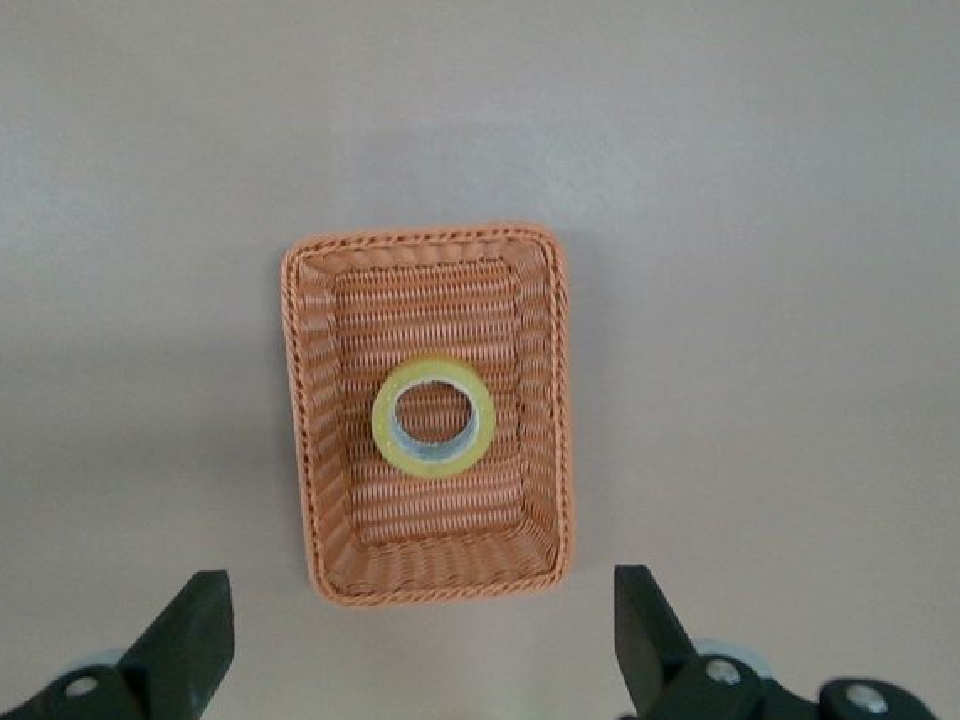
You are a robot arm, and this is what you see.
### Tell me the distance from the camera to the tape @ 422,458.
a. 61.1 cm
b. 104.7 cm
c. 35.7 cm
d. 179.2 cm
a. 61.1 cm

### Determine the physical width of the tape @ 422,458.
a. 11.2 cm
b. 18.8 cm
a. 11.2 cm

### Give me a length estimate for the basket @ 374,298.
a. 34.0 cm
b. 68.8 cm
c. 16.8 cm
a. 34.0 cm

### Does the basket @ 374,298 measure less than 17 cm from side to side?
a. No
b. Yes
a. No

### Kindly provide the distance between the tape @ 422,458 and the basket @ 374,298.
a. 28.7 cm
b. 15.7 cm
b. 15.7 cm

